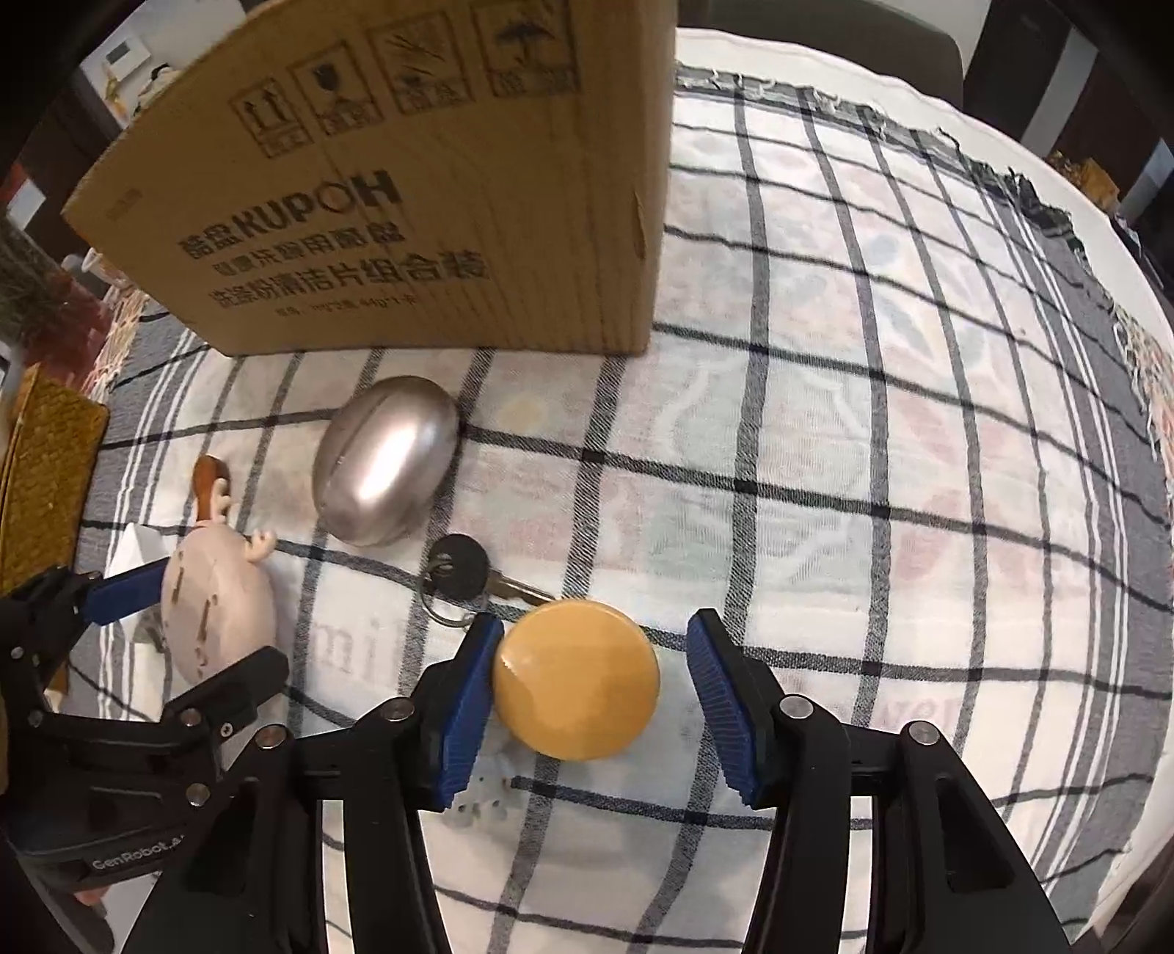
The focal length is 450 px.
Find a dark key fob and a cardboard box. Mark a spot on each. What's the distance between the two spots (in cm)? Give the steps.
Dark key fob: pixel (458, 561), depth ~ 13.9 cm
Cardboard box: pixel (356, 173), depth ~ 7.7 cm
Offset across the image ~ 10.0 cm
Depth offset = 13.9 - 7.7 = 6.2 cm
Straight-line distance = sqrt(offset across the image**2 + depth offset**2) = sqrt(10.0**2 + 6.2**2) = 11.8 cm
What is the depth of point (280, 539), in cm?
15.6
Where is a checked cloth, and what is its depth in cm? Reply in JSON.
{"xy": [878, 442], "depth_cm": 14.7}
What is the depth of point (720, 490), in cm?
14.7
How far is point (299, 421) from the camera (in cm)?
17.0
